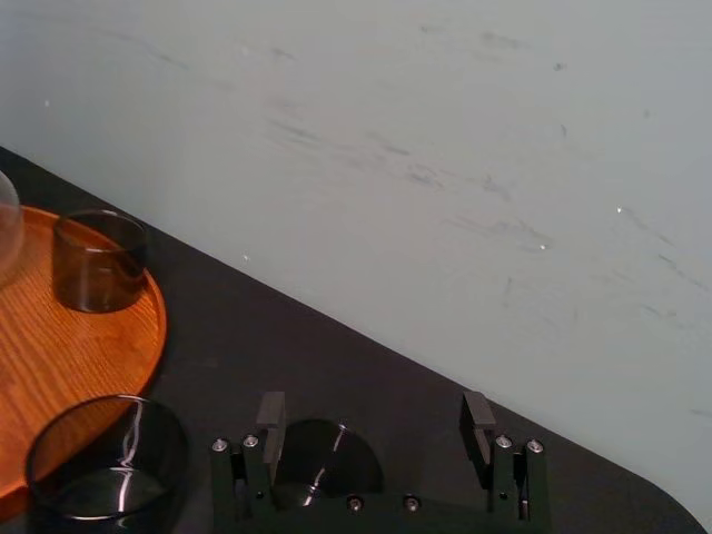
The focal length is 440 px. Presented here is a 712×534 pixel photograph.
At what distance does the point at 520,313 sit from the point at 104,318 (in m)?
0.354

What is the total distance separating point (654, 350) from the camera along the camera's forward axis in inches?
14.76

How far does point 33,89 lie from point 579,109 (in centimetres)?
58.6

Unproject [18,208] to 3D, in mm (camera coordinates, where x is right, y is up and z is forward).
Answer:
(-268, 52, 342)

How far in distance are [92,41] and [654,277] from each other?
59.3cm

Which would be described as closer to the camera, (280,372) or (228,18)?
(280,372)

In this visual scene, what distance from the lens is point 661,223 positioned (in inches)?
13.50

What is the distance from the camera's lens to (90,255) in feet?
1.036

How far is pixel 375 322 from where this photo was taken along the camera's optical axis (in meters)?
0.453

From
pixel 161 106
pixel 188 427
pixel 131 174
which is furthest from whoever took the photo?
pixel 131 174

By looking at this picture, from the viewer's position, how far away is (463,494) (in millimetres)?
314

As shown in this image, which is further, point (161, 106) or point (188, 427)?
point (161, 106)

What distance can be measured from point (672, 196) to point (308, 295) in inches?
13.19

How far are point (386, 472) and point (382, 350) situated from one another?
141 mm

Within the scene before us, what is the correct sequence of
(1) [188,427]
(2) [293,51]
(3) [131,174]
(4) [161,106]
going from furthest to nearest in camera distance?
(3) [131,174], (4) [161,106], (2) [293,51], (1) [188,427]

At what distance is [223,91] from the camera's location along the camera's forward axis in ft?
1.412

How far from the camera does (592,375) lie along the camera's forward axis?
1.308ft

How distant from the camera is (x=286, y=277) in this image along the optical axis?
47.2 centimetres

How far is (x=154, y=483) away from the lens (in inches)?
9.69

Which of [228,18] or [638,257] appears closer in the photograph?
[638,257]

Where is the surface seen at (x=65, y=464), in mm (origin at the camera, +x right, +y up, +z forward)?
(-148, -96, 219)

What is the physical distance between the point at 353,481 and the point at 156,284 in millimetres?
267

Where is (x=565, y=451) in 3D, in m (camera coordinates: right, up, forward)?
(0.189, -0.162, 0.396)
